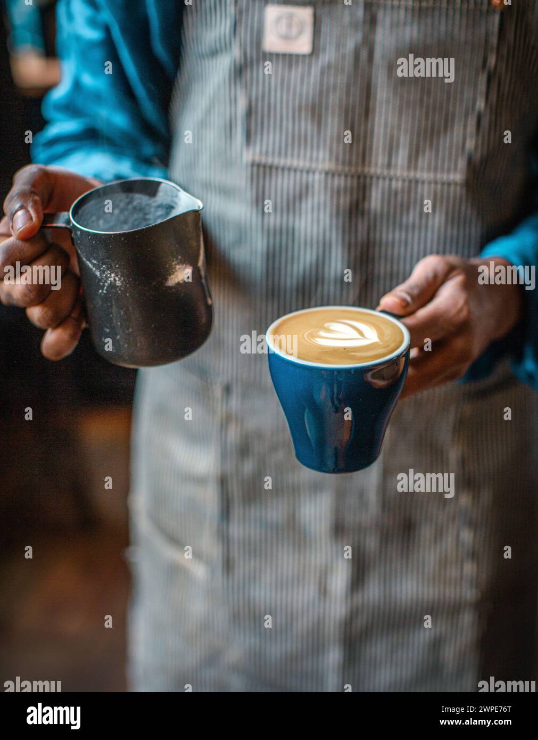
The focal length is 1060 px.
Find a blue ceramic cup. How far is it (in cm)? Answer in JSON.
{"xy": [338, 403], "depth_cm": 62.6}
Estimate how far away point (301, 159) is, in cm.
79.0
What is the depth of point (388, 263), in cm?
81.0
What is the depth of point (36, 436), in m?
0.793
